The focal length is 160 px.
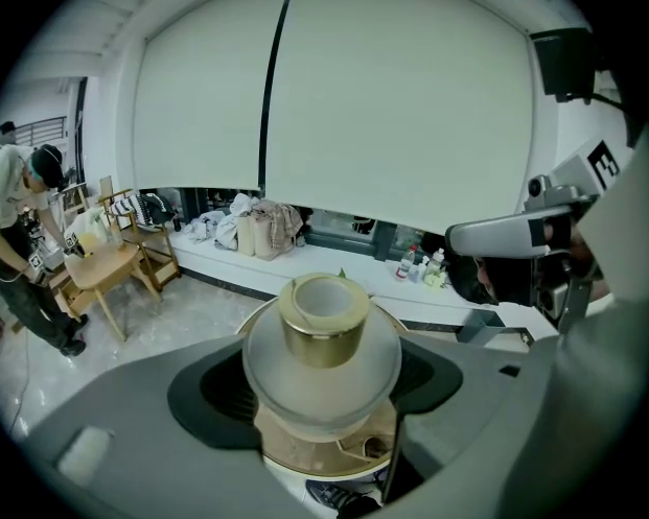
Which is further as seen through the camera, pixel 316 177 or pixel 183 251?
pixel 183 251

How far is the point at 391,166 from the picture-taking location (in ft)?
2.463

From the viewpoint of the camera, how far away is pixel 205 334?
0.831m

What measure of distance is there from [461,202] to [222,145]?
158.1 centimetres

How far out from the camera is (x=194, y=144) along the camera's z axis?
79.5cm

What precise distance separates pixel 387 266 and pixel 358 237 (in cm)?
35.5

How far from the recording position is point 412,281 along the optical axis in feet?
3.030

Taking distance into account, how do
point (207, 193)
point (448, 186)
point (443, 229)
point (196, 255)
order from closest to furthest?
point (448, 186) → point (443, 229) → point (196, 255) → point (207, 193)

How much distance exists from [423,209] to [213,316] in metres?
1.565

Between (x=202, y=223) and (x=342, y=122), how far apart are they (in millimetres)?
1199

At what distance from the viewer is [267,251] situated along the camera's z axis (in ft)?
2.857

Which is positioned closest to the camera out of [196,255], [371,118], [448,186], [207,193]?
[371,118]

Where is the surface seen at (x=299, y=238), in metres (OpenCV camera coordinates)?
(-0.177, -0.148, 1.090)

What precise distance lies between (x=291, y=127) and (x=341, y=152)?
1.072 ft

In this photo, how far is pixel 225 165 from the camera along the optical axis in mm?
863

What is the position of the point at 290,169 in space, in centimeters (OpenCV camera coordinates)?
(-20.5, -53.7, 84.7)

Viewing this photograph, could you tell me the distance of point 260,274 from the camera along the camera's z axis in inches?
39.69

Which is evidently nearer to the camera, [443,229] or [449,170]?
[449,170]

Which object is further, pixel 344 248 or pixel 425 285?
pixel 344 248

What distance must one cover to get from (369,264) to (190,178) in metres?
1.526

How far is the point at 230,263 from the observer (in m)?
1.006

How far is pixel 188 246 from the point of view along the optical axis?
3.328 ft

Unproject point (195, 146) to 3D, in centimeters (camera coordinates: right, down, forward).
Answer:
(-94.7, -83.0, 80.3)
